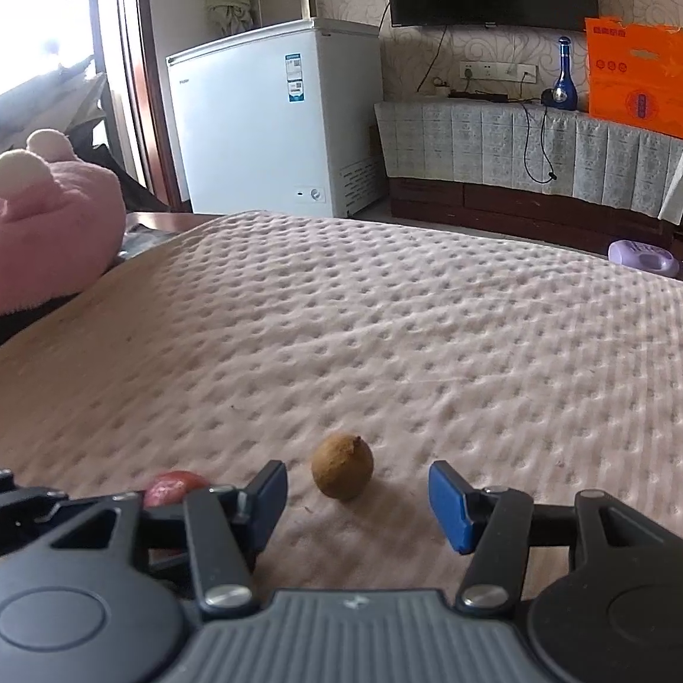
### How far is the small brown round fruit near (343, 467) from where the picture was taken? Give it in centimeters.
16.6 centimeters

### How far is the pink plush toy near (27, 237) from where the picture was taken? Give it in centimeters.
27.7 centimeters

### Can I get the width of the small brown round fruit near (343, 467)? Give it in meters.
0.025 meters

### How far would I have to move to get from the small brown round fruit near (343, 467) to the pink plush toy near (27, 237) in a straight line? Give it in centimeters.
32.5 centimeters

